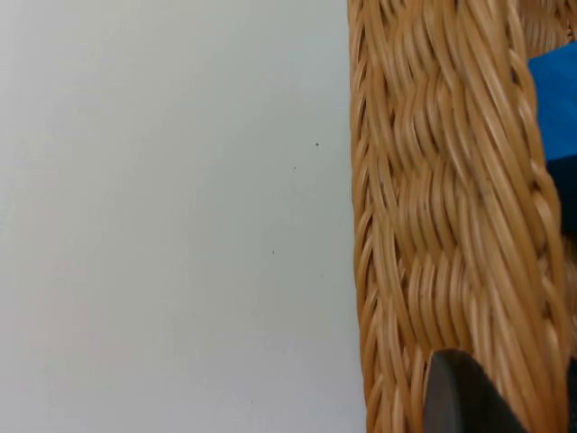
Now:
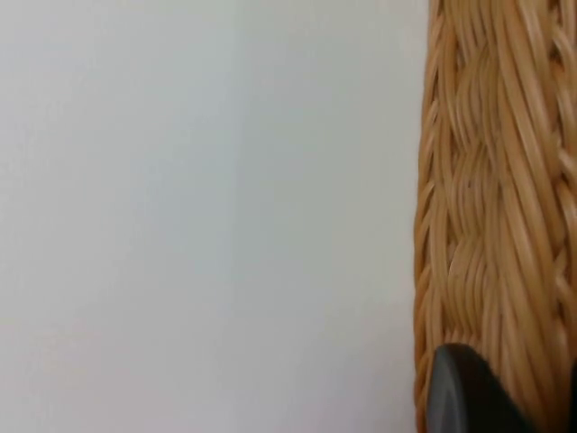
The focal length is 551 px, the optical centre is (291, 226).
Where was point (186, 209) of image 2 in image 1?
[108, 74]
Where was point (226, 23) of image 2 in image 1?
out of view
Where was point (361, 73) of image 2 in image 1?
[216, 26]
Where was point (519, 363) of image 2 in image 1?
moved
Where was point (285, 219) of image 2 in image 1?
[163, 90]
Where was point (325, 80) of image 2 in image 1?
[194, 26]
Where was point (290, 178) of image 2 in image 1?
[169, 70]
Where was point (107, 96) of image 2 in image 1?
[74, 15]
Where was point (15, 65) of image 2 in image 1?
out of view
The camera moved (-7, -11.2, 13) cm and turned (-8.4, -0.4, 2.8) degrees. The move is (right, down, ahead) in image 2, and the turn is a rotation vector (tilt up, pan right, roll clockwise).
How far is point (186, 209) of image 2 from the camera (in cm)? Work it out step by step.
Same point in image 1: (108, 74)
Lens distortion: small
Without the rotation = (108, 74) rotated by (8.4, 0.4, -2.8) degrees = (93, -7)
Shift in y = -7 - 209 = -216 px
Pixels from centre = -7 - 226 = -233 px
Depth = (focal length * move down - pixels from centre * move ahead) / shift = (551 * (-11.2) - (-233) * 13) / (-216) = (-6171.2 - (-3029)) / (-216) = -3142.2 / (-216) = 14.5 cm
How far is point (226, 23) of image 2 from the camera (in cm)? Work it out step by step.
Same point in image 1: out of view, so can't triangulate
Estimated depth: about 15.6 cm
